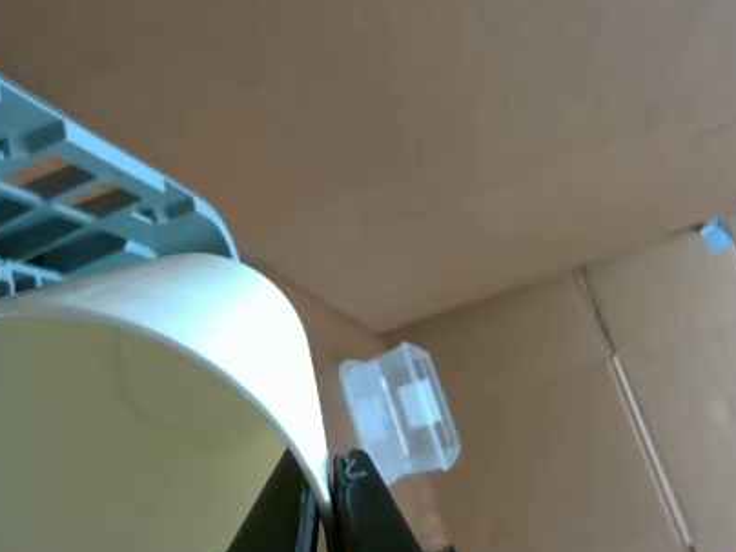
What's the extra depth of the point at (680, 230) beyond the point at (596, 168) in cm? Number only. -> 62.0
